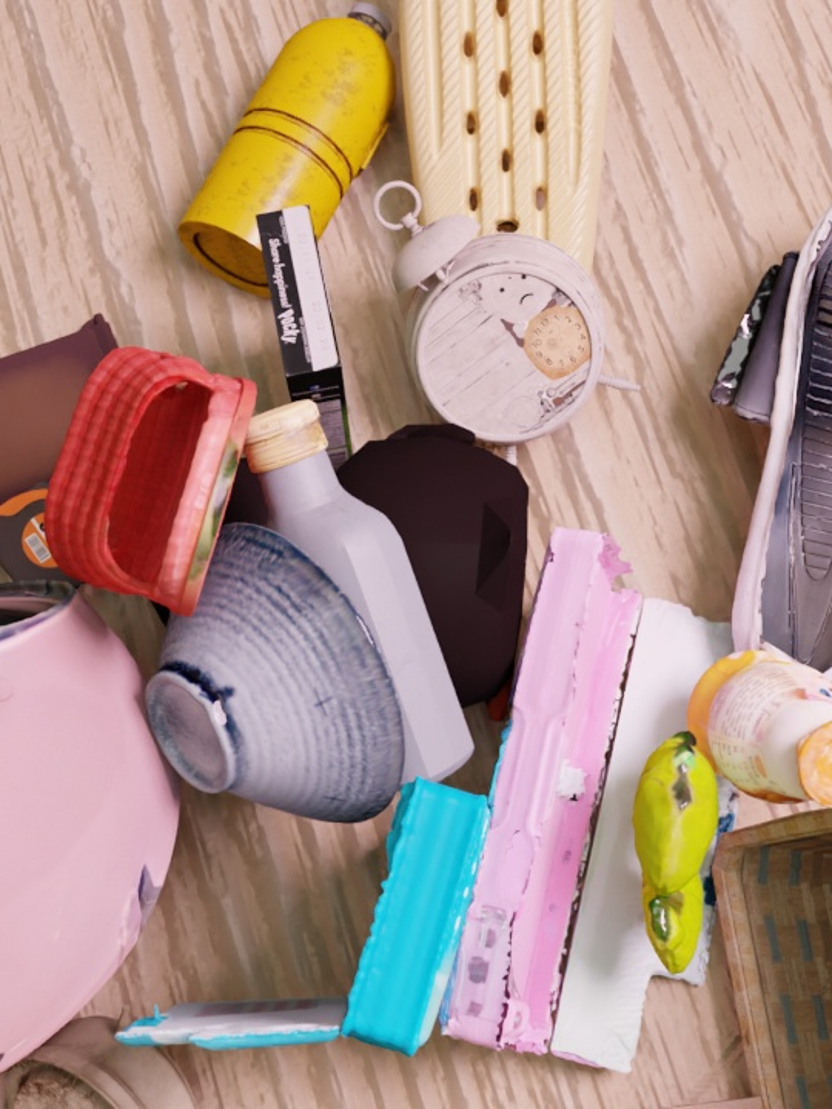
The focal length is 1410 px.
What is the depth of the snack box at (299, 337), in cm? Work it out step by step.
Edges: (286, 208), (335, 467)
Actual size parallel to the image plane ≈ 13.0 cm
Apparent size = √((335 − 286)² + (467 − 208)²) = 264 px
Depth = focal length × actual size ÷ apparent size = 1410 × 13.0 ÷ 264 = 69.4 cm
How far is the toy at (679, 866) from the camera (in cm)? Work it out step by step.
Edges: (674, 734), (674, 976)
Actual size parallel to the image plane ≈ 10.5 cm
Apparent size = 976 − 734 = 242 px
Depth = focal length × actual size ÷ apparent size = 1410 × 10.5 ÷ 242 = 61.2 cm
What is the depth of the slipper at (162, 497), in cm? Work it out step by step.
Edges: (184, 356), (106, 590)
Actual size parallel to the image plane ≈ 10.5 cm
Apparent size = √((184 − 106)² + (590 − 356)²) = 247 px
Depth = focal length × actual size ÷ apparent size = 1410 × 10.5 ÷ 247 = 59.9 cm
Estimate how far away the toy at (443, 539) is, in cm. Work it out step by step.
Edges: (249, 471), (513, 682)
Actual size parallel to the image plane ≈ 16.0 cm
Apparent size = √((513 − 249)² + (682 − 471)²) = 338 px
Depth = focal length × actual size ÷ apparent size = 1410 × 16.0 ÷ 338 = 66.7 cm
